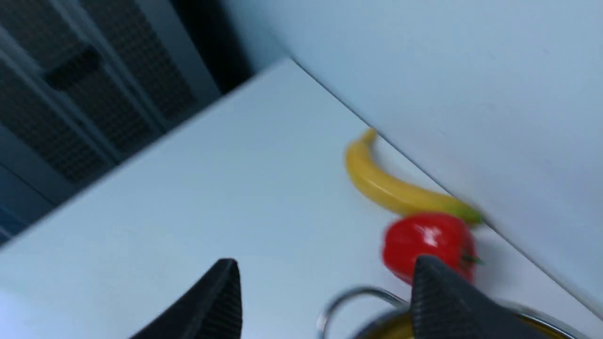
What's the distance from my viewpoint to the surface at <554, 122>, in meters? approximately 0.308 m
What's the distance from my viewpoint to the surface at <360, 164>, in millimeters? approximately 496 mm
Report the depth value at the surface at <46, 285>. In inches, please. approximately 21.3 in
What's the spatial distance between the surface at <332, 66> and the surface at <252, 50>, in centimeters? approximately 35.3 cm
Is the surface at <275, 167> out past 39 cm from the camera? yes
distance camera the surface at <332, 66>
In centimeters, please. approximately 57.9 cm
